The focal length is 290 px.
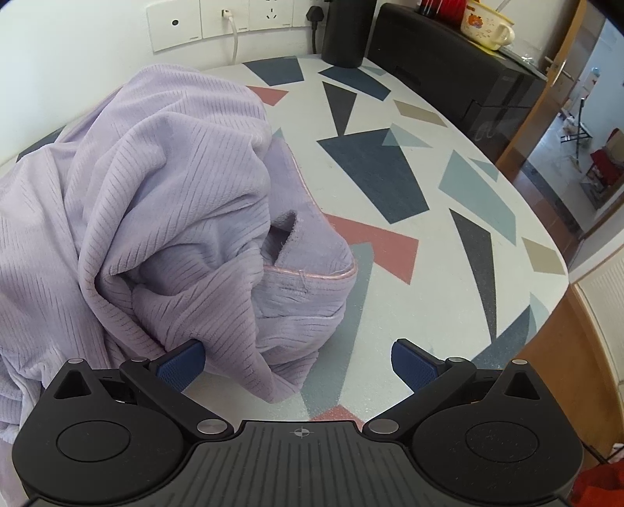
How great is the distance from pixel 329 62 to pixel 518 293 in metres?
0.53

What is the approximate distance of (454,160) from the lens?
0.37m

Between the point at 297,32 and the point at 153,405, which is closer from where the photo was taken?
the point at 153,405

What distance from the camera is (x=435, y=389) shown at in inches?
2.75

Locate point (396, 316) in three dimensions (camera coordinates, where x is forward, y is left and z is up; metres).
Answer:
(0.247, -0.086, -0.039)

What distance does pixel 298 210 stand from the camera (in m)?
0.23

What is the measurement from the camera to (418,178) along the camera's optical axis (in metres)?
0.34

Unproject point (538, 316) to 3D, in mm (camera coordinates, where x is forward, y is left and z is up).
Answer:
(259, -286, -53)

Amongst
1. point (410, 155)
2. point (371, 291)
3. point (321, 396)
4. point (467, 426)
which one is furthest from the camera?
point (410, 155)

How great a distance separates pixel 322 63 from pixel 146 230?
52.6 cm

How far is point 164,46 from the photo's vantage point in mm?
350

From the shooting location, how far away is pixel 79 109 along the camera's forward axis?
34.9cm

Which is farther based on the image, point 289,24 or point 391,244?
point 289,24

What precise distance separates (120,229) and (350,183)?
0.24 meters

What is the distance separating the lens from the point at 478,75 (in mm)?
336

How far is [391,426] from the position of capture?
5.7 cm

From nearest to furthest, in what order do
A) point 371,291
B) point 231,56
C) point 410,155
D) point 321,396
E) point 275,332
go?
point 275,332, point 321,396, point 371,291, point 410,155, point 231,56

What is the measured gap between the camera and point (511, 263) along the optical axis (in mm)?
291

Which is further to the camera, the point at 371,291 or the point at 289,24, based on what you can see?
the point at 289,24

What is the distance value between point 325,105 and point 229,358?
0.40 m

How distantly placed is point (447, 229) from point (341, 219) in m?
0.13

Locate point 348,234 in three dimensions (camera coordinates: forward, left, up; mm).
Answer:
(283, -48, 38)

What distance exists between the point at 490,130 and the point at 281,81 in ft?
1.43
